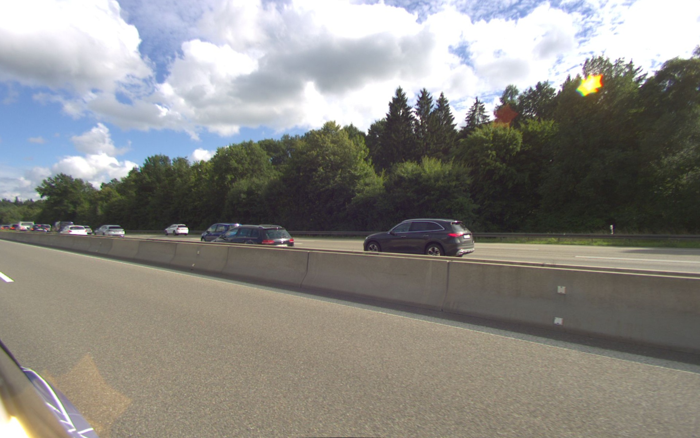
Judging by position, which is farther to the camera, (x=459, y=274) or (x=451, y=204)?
(x=451, y=204)

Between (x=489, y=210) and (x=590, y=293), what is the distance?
1650 inches

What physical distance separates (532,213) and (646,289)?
139 feet

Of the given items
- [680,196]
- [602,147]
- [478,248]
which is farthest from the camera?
[602,147]

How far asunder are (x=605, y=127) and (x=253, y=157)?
5023cm

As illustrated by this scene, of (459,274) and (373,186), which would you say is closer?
(459,274)

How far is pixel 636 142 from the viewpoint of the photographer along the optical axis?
38.6 m

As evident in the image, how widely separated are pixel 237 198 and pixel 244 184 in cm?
244

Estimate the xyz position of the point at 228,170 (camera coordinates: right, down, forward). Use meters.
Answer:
(-20.25, -8.06, 63.42)

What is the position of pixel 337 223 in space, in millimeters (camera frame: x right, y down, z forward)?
(-938, 693, 46934)

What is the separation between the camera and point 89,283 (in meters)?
9.65

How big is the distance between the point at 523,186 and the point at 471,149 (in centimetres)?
784

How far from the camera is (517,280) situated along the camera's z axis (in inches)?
212

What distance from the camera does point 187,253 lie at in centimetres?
1241

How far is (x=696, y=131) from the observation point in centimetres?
3070

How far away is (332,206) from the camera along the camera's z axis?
4564 centimetres

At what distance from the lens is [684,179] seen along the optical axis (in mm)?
33184

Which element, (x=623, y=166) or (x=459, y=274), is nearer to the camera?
(x=459, y=274)

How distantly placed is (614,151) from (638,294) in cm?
3823

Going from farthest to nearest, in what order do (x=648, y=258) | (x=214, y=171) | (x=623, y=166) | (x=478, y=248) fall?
(x=214, y=171) > (x=623, y=166) > (x=648, y=258) > (x=478, y=248)

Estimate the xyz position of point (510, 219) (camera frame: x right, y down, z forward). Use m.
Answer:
(20.23, 0.27, 44.18)

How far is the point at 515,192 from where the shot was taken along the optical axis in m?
48.1

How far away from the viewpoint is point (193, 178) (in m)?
73.0
